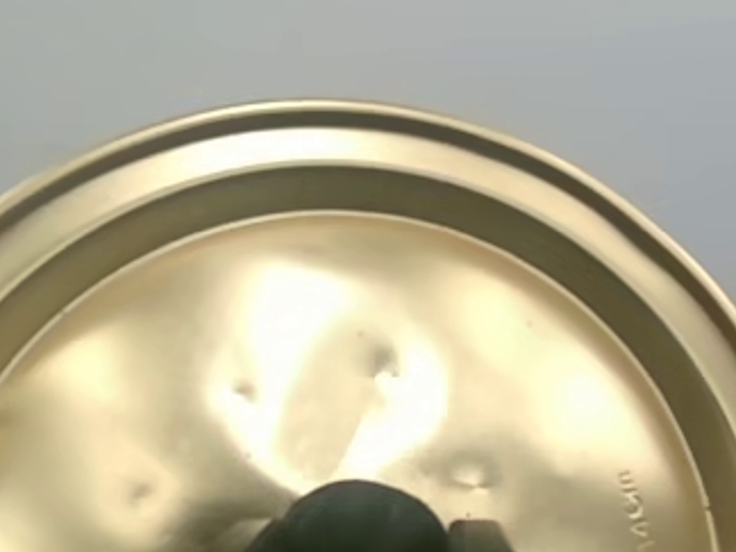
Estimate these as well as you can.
> The spot at pixel 291,57 — depth?
[A] 369 millimetres
[B] 188 millimetres
[A]
> The spot at pixel 646,164 — depth?
[A] 362 millimetres
[B] 250 millimetres
[A]
> The spot at pixel 696,30 — depth?
[A] 204 millimetres
[B] 366 millimetres
[C] 114 millimetres
[D] 655 millimetres
[B]
> The spot at pixel 721,28 — depth?
[A] 769 millimetres
[B] 366 millimetres
[C] 1619 millimetres
[D] 174 millimetres
[B]
